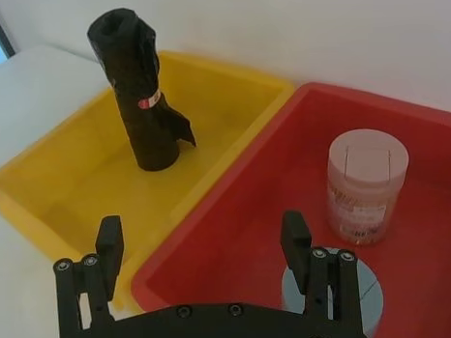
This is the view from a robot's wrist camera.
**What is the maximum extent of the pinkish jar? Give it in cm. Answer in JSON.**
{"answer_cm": 8.6}

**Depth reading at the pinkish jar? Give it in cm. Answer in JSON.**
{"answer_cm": 24.2}

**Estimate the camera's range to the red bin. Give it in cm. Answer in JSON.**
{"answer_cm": 27.3}

